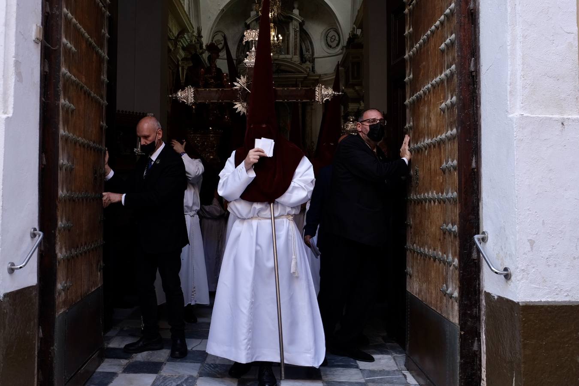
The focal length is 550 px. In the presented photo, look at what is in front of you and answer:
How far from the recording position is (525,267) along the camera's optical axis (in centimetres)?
264

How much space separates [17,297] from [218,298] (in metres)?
1.41

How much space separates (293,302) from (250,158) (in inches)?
42.6

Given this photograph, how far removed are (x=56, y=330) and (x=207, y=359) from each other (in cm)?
143

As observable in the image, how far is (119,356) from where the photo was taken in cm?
441

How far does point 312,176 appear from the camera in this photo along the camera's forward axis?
394cm

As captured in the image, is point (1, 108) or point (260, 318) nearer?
point (1, 108)

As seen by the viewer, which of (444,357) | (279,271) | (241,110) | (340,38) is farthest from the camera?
(340,38)

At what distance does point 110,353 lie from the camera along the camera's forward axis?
449 centimetres

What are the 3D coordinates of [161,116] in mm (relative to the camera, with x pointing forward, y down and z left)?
(8758, -1219, 2046)

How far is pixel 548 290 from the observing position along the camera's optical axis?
2.63 m

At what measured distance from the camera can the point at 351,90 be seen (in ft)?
44.0

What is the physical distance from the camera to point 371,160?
166 inches

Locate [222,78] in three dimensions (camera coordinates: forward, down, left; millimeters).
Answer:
(10094, -2098, 1232)

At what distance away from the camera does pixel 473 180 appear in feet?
10.2

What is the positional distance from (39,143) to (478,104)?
248 cm

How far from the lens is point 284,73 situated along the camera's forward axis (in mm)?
16328

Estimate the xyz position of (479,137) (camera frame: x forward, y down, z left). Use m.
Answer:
(3.06, -0.31, -1.06)

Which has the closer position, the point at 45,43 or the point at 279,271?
the point at 45,43

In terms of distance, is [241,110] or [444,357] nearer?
[444,357]

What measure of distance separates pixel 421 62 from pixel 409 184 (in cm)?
90

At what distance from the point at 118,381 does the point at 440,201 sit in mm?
2514

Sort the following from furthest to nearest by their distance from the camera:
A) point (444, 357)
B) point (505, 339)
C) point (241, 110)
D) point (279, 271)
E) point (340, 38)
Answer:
point (340, 38), point (241, 110), point (279, 271), point (444, 357), point (505, 339)
